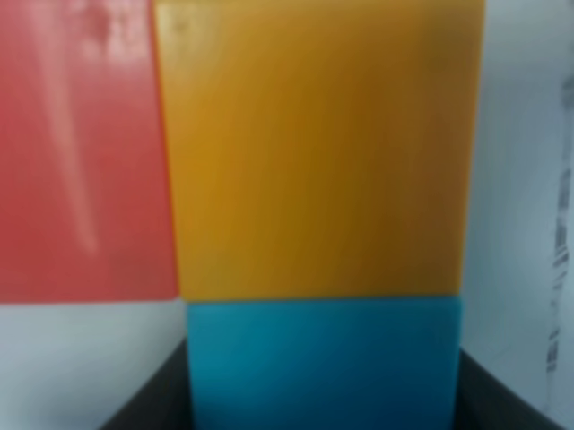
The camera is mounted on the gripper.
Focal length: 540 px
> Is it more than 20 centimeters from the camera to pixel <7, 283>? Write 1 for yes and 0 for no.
0
